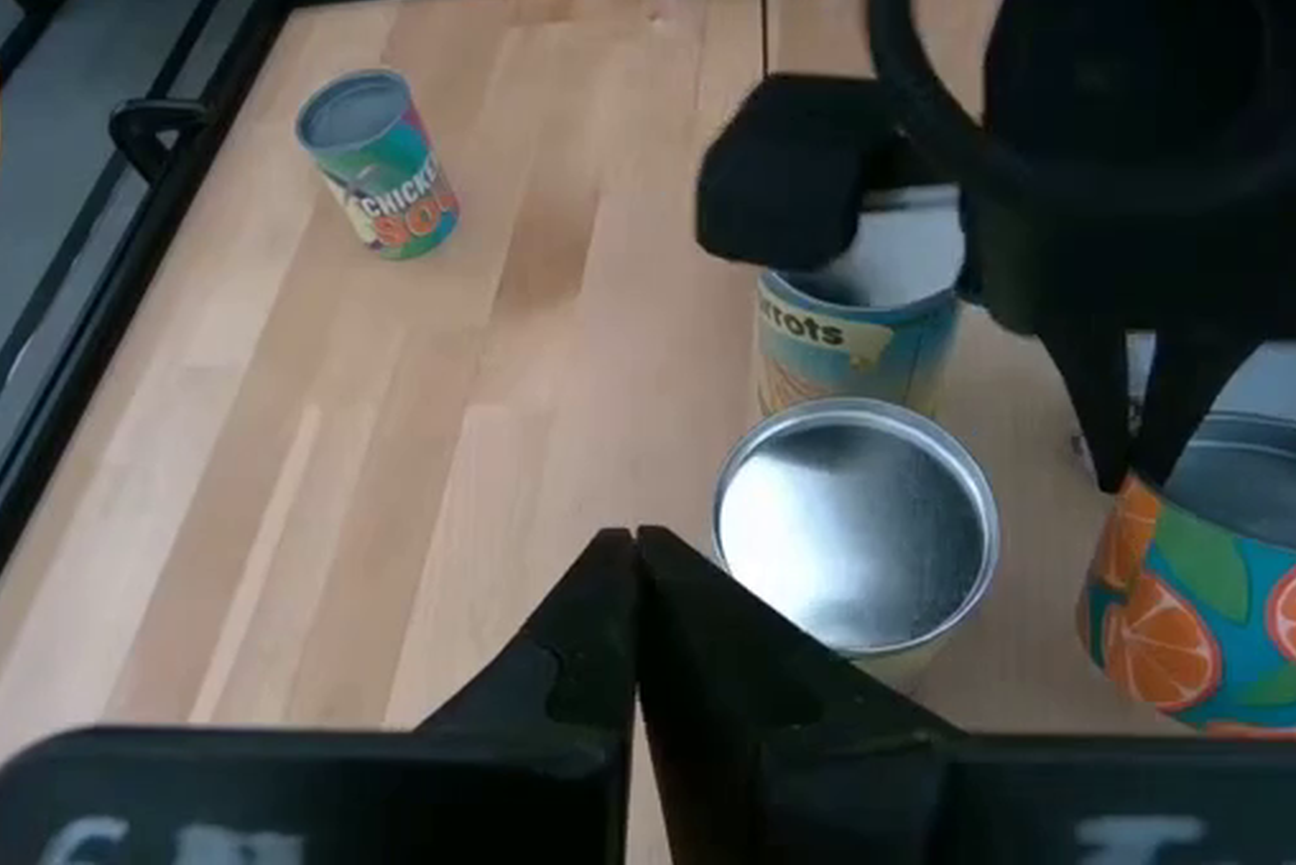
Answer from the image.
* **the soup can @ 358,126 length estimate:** 10 centimeters
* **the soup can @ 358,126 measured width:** 6 centimeters
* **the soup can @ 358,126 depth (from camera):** 44 centimeters
